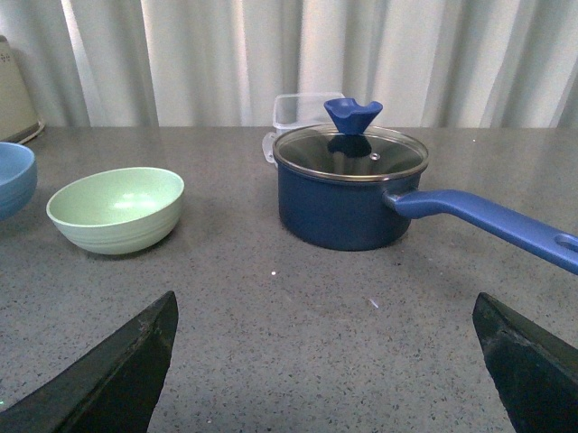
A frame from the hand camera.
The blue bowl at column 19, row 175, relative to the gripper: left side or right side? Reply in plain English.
Left, I think.
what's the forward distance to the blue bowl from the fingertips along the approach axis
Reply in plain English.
About 25.6 cm along the axis.
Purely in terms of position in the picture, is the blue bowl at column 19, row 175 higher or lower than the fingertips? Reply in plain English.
The blue bowl at column 19, row 175 is higher in the picture.
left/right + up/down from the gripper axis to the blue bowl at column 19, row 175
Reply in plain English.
Go 28.0 cm left and 7.0 cm down.
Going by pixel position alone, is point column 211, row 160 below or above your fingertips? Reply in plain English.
In the shot, point column 211, row 160 is above the fingertips.
